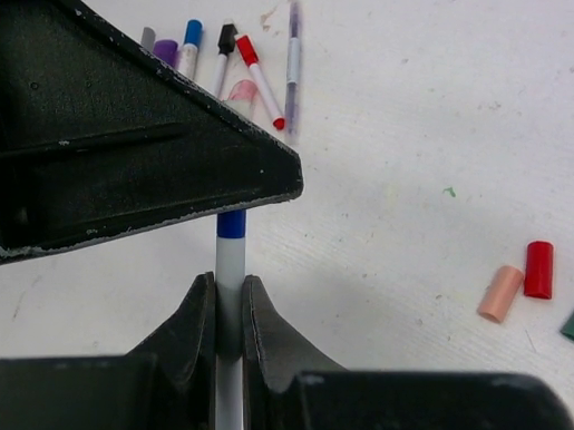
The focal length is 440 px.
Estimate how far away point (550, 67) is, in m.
0.285
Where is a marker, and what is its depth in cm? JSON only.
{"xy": [244, 45], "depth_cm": 38.3}
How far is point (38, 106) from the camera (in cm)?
10.4
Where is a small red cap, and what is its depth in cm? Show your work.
Location: (540, 251)
Opposite edges: (537, 297), (539, 240)
Size in the image = √((539 - 537)² + (297 - 240)²) = 57 px
Real size ≈ 3.2 cm
Depth = focal length · real size / size in the image = 440 · 3.2 / 57 = 24.7 cm
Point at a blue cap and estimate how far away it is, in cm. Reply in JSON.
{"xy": [193, 36], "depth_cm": 41.6}
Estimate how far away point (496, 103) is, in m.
0.290
